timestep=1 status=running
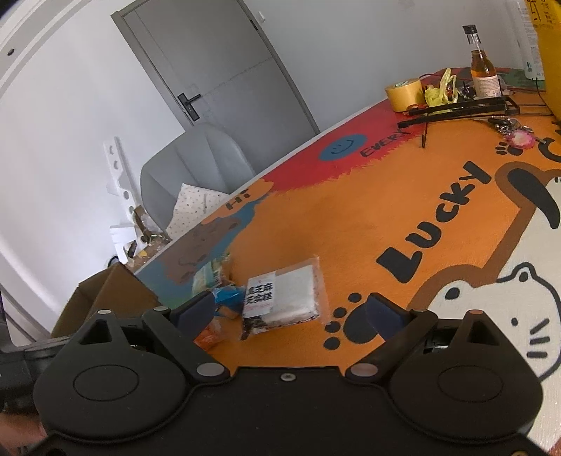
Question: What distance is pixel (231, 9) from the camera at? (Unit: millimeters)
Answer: 1388 millimeters

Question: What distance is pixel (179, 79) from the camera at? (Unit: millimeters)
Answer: 1513 millimeters

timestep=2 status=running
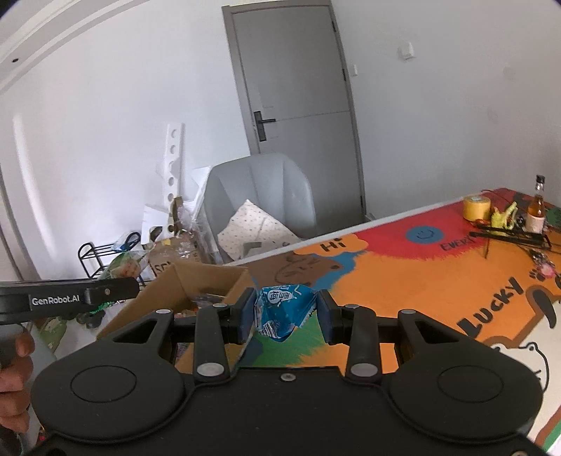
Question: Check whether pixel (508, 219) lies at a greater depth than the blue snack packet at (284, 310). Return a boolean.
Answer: true

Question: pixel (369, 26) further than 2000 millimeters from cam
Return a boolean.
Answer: false

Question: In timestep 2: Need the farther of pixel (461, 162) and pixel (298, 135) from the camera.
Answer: pixel (298, 135)

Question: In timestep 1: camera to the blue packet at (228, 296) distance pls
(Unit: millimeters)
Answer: 234 millimeters

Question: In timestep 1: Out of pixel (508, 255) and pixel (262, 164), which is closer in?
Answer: pixel (508, 255)

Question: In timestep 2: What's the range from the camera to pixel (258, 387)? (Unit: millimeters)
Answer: 52 millimeters

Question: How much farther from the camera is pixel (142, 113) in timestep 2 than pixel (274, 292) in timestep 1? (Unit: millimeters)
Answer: 1388 millimeters

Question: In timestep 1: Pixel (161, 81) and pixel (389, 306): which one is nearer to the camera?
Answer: pixel (389, 306)

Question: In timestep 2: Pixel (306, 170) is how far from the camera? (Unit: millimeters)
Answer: 2040 millimeters

